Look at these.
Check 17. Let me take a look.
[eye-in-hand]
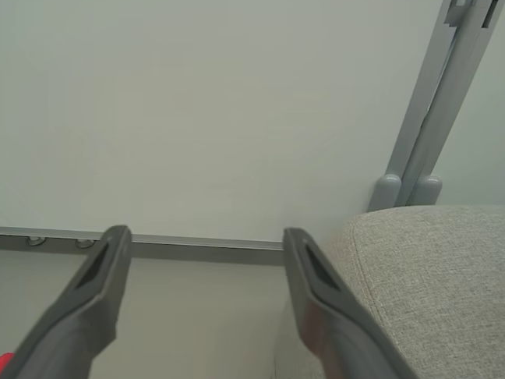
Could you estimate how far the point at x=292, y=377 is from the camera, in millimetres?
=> 359 millimetres
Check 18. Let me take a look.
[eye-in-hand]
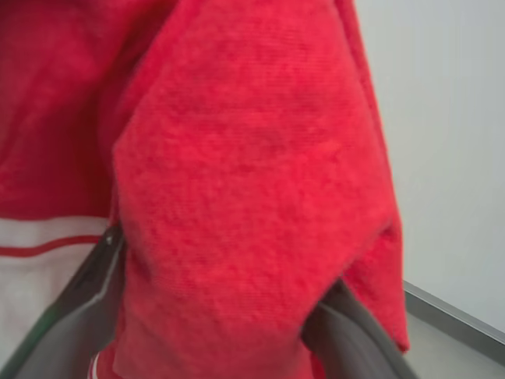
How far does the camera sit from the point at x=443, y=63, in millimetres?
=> 512 millimetres
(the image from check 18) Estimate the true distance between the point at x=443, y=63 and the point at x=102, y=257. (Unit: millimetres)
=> 531 millimetres
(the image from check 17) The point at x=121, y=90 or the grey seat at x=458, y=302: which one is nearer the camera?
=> the grey seat at x=458, y=302
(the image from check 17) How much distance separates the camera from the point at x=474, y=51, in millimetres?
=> 562 millimetres
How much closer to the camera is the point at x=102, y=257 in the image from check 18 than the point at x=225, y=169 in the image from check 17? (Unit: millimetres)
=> 547 millimetres
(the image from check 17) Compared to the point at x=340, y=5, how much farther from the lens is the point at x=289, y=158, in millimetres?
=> 114 millimetres
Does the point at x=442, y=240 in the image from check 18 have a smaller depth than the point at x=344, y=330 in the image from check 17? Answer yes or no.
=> no
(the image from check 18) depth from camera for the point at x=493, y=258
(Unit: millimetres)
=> 570 millimetres
